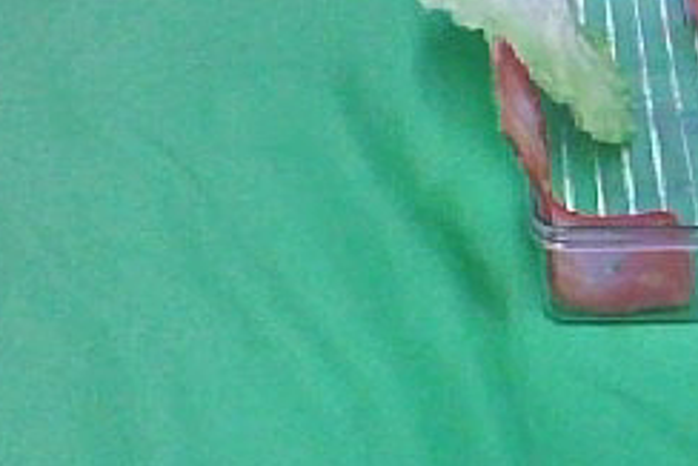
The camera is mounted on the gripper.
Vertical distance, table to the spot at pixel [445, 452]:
0.00m.
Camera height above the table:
0.36m.
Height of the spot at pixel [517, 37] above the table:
0.05m.
